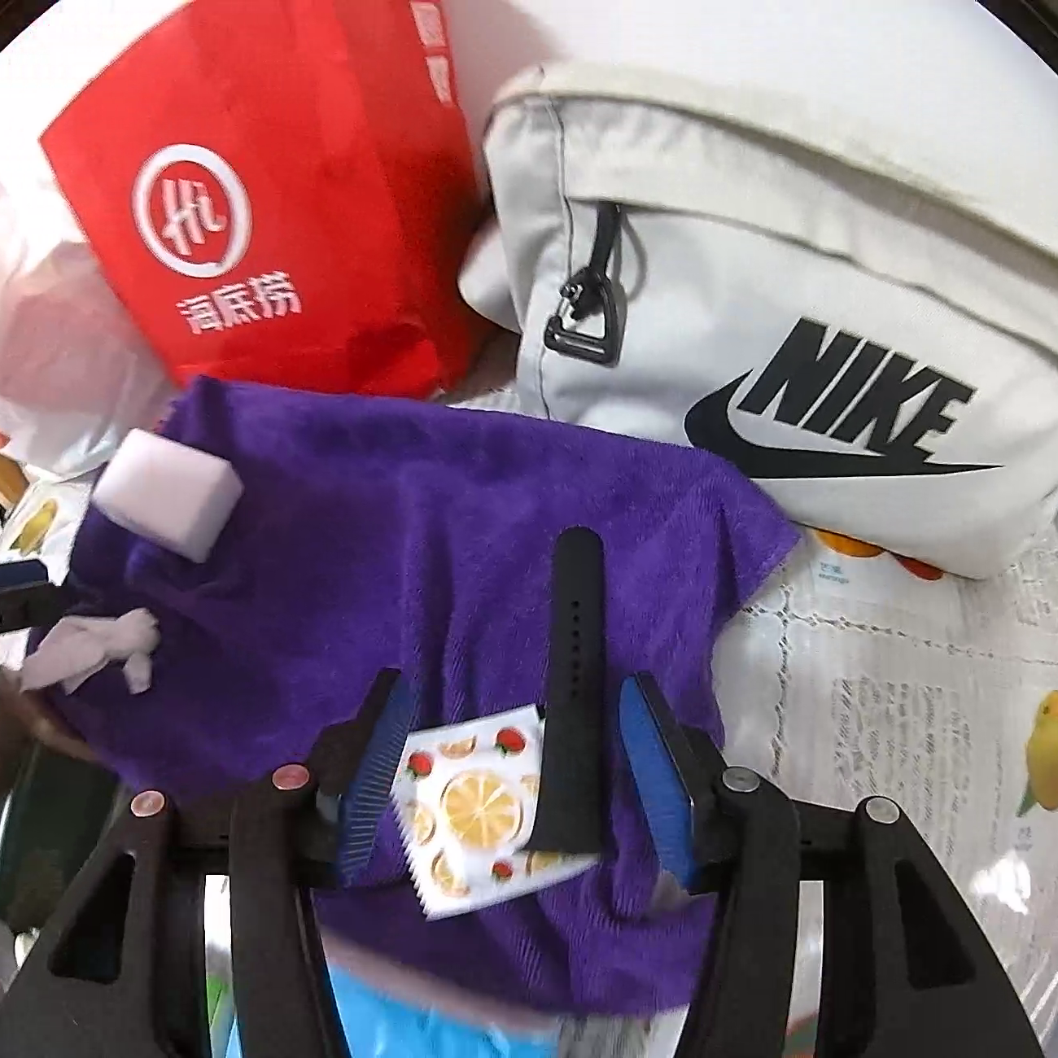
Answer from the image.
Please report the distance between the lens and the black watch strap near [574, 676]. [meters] 0.182 meters.
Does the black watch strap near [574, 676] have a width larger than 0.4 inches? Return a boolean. True
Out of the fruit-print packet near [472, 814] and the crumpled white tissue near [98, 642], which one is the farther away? The crumpled white tissue.
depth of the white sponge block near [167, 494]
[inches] 8.3 inches.
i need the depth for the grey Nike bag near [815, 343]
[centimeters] 14.2 centimeters.
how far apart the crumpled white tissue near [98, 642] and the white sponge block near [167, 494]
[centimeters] 8.7 centimeters.
